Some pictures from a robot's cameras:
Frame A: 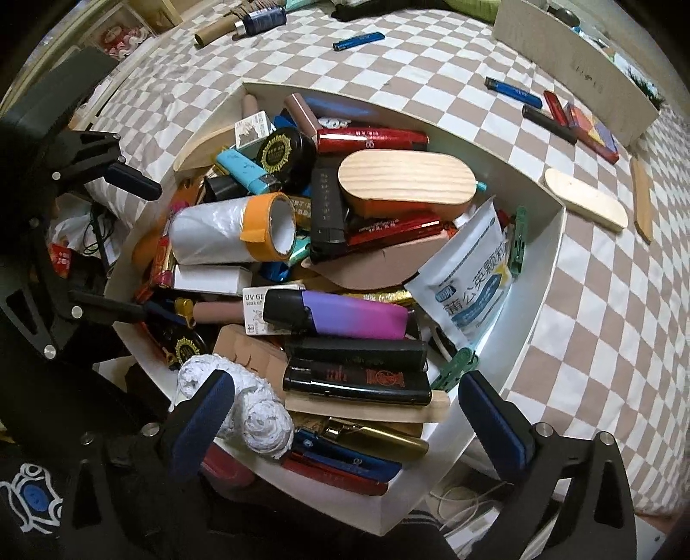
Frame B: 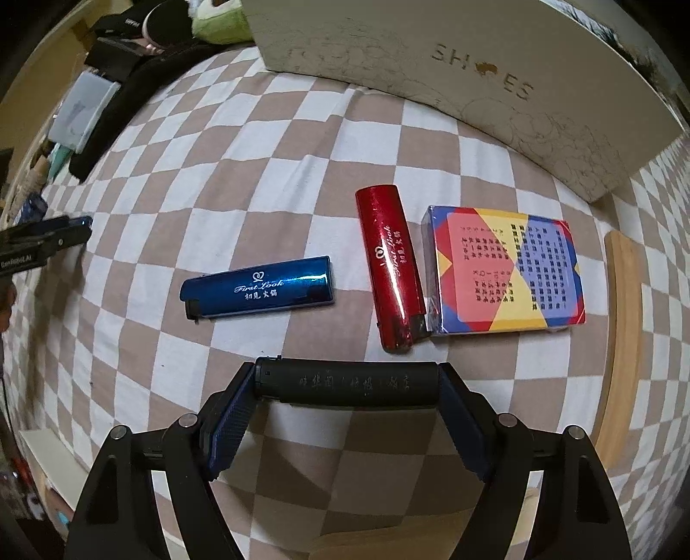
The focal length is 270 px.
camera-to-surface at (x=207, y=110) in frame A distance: 24.4 cm
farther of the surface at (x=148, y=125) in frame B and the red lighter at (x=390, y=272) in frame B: the surface at (x=148, y=125) in frame B
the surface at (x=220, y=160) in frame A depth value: 18.2 cm
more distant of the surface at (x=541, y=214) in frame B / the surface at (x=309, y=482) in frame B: the surface at (x=541, y=214) in frame B
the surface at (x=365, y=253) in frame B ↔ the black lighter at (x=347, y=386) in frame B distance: 6.1 cm
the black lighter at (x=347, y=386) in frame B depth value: 10.4 cm
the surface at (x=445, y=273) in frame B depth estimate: 10.6 cm
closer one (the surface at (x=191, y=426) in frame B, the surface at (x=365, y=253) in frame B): the surface at (x=191, y=426) in frame B
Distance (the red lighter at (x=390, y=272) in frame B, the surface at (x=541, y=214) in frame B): 11.1 cm
